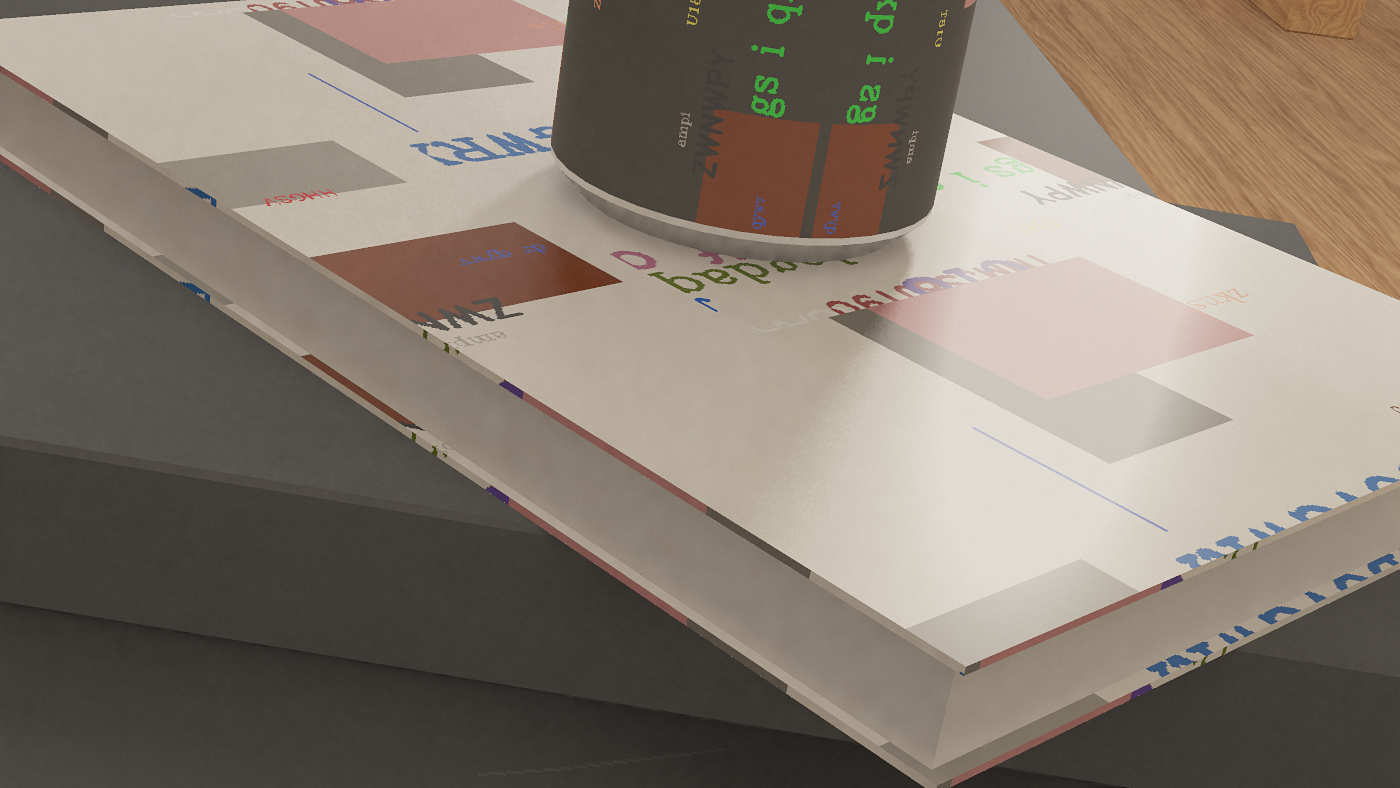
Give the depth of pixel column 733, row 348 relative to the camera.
Pixel column 733, row 348 sits about 25.4 centimetres away.
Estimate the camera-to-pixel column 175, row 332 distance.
Roughly 26.7 centimetres from the viewpoint.
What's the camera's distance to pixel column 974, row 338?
Pixel column 974, row 338 sits about 26.8 centimetres away.
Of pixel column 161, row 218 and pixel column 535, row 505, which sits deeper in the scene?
It would be pixel column 161, row 218.
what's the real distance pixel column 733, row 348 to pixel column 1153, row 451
About 4.9 centimetres.
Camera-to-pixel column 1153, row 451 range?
I'd estimate 24.5 centimetres.
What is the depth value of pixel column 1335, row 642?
Pixel column 1335, row 642 sits about 24.1 centimetres away.
